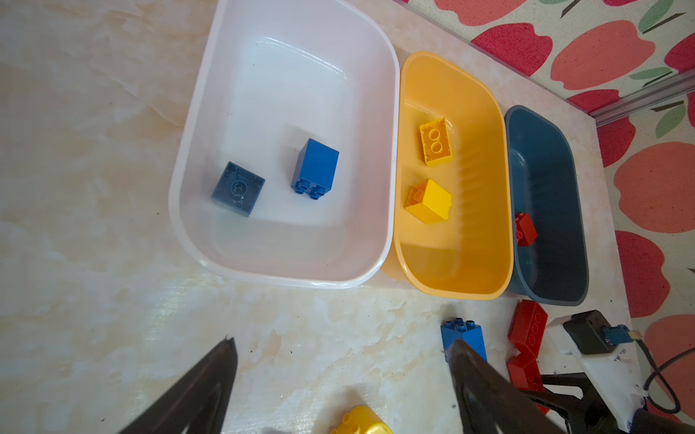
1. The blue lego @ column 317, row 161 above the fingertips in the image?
yep
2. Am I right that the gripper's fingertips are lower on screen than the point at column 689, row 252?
yep
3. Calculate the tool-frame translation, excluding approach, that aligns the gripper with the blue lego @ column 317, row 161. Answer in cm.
left by 2.1, then up by 2.6
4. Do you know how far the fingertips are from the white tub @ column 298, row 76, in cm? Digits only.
26.1
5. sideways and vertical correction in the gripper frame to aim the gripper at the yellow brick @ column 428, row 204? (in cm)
right by 9.9, then down by 2.7
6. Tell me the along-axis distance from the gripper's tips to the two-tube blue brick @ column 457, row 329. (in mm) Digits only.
130
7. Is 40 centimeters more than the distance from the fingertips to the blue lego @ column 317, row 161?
yep
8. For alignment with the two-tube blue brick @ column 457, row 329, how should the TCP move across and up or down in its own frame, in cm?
right by 13.4, then down by 15.0
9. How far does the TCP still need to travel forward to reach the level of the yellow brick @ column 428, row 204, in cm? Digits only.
18.5
